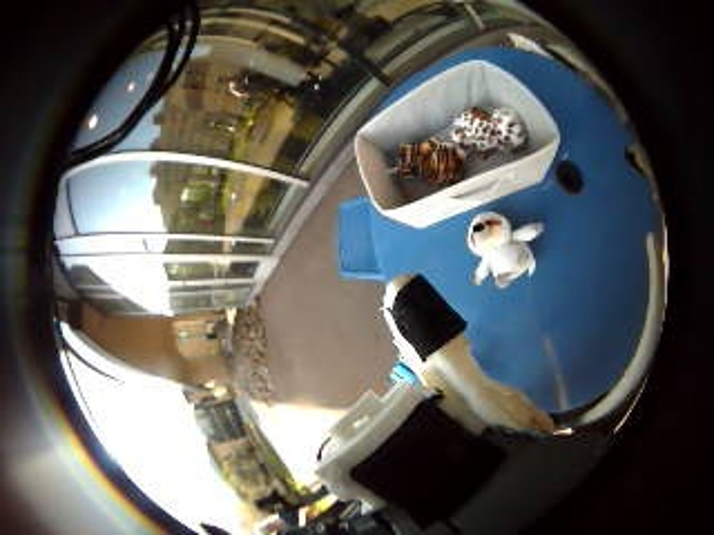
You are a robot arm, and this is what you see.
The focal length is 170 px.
Query: Which is further off, the spot at (228,210) or the spot at (282,266)?
Result: spot at (282,266)
Query: I want to know how far the spot at (364,364) is from the camera. In feet, please. Leave out the unit.
Result: 4.9
Query: Estimate how far from the lens the spot at (275,342) is. In feet, please. Leave out the unit.
Result: 10.0
Query: Does the spot at (373,313) appear deeper in the image than the spot at (309,402)? Answer yes or no.
Result: no
Query: What's the distance between the spot at (275,342) and the spot at (364,364), in feet? Leave out the unit.
Result: 7.9
Query: Q: distance between the spot at (373,313) and the spot at (436,250), in feet? Leave out the unit.
Result: 3.8
Query: Give an estimate of the distance between the spot at (282,266) and the spot at (228,210). In feet, please. Leave out the unit.
Result: 4.2
Query: How far does the spot at (436,250) lie from the point of view of this shot, in feet? Leave out the unit.
Result: 1.3
